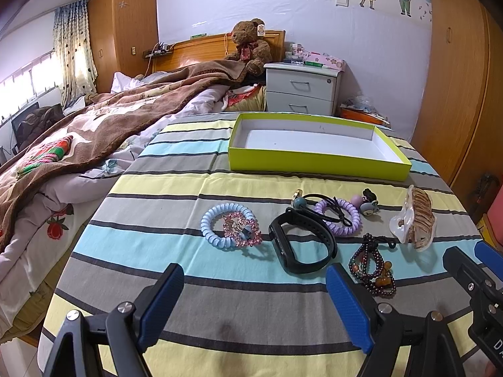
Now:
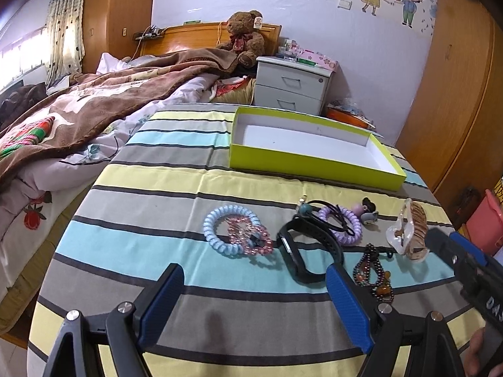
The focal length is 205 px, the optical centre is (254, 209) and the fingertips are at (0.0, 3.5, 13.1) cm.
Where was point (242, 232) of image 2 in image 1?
[234, 226]
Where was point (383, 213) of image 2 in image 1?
[386, 204]
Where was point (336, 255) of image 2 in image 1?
[330, 246]
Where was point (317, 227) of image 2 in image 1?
[311, 219]
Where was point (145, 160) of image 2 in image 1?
[154, 169]
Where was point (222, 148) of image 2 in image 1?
[225, 153]
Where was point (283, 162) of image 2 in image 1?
[280, 160]
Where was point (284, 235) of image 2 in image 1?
[275, 228]
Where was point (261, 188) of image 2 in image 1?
[259, 187]
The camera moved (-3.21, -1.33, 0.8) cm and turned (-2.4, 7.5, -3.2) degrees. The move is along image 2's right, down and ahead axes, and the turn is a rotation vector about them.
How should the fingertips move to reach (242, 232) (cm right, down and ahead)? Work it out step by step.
In image 1: (234, 226)
Lens distortion: small
Without the rotation = (234, 226) rotated by (2.4, -7.5, 3.2) degrees = (206, 216)
Shift in x = 206 - 242 = -36 px
Pixels from centre = 206 - 254 = -48 px
Depth = (focal length · move right - pixels from centre · move ahead) / shift = (205 · (-3.21) - (-48) · 0.8) / (-36) = (-658.05 - (-38.4)) / (-36) = -619.65 / (-36) = 17.2 cm
Right of the camera = (x - centre x) · depth / focal length = (242 - 254) · 17.2 / 205 = -1.0 cm
Down from the camera = (y - centre y) · depth / focal length = (232 - 209) · 17.2 / 205 = 1.9 cm
From the fingertips = (right, down, depth) - fingertips = (-1.0, 1.9, 17.2) - (0.0, 3.5, 13.1) = (-1.0, -1.6, 4.1) cm
Would the fingertips close on that exact spot? no
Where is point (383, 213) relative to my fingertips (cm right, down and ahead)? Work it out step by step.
In image 1: (386, 204)
Lens distortion: large, but it mostly cancels out here
Without the rotation = (386, 204) rotated by (2.4, -7.5, 3.2) degrees = (351, 202)
Shift in x = 351 - 383 = -32 px
Pixels from centre = 351 - 254 = 97 px
Depth = (focal length · move right - pixels from centre · move ahead) / shift = (205 · (-3.21) - 97 · 0.8) / (-32) = (-658.05 - 77.6) / (-32) = -735.65 / (-32) = 23.0 cm
Right of the camera ≈ 17.0 cm
Down from the camera ≈ 0.5 cm
From the fingertips = (right, down, depth) - fingertips = (17.0, 0.5, 23.0) - (0.0, 3.5, 13.1) = (17.0, -3.0, 9.9) cm
Would the fingertips close on that exact spot? no
